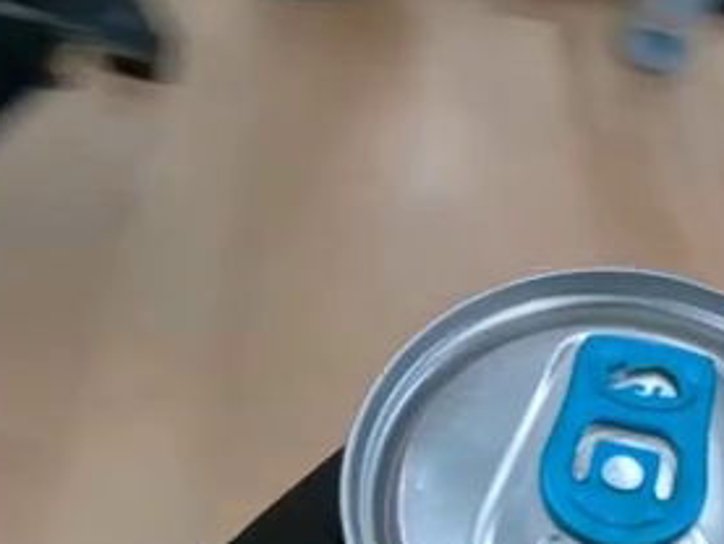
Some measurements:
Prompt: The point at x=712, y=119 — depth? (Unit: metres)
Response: 0.553 meters

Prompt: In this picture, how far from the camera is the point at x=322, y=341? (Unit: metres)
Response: 0.390 meters

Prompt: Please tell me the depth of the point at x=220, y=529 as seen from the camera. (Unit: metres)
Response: 0.326 meters

